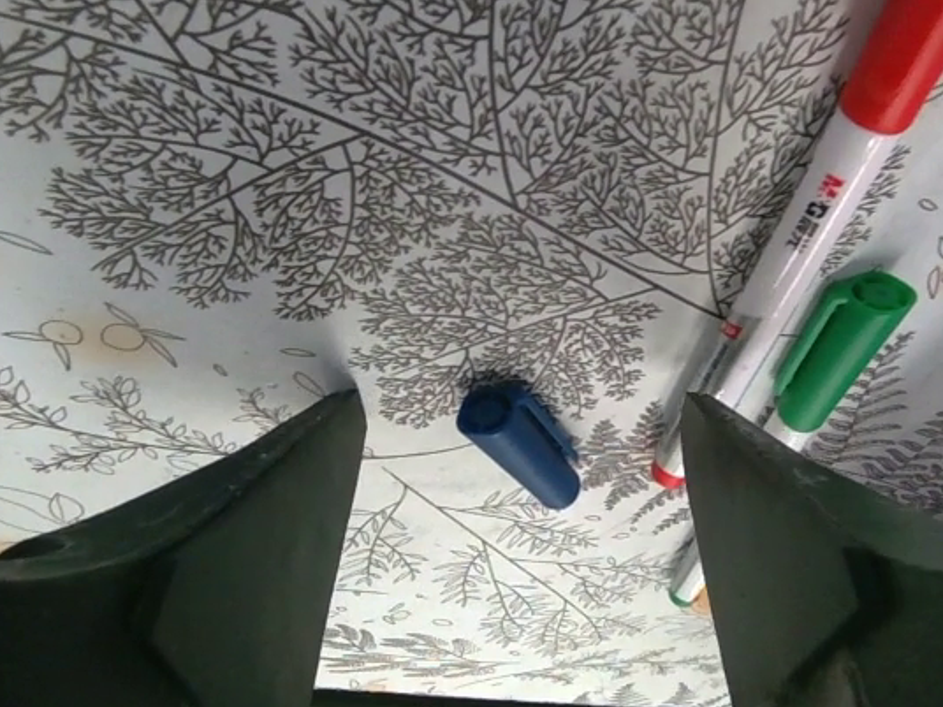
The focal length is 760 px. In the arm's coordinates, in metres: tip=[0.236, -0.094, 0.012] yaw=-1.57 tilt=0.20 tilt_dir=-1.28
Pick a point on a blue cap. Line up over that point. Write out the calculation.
Blue cap: pixel (505, 421)
Where the gripper would land: (516, 405)
Gap right in the image: about -0.003 m
Gap up in the image: about -0.001 m
Image right, in the arm's axes = (cos(yaw), sin(yaw)) = (cos(-1.57), sin(-1.57)) = (0.001, -1.000)
Image up, in the arm's axes = (-sin(yaw), cos(yaw)) = (1.000, 0.001)
Move = gap right * image right + gap up * image up = -0.003 * (0.001, -1.000) + (-0.001) * (1.000, 0.001) = (-0.001, 0.003) m
Goal = tip + move = (0.236, -0.094) + (-0.001, 0.003) = (0.235, -0.091) m
Distance to move = sqrt((-0.001)^2 + 0.003^2) = 0.003 m
Lined up already (within 0.02 m)? 0.003 < 0.02, so yes
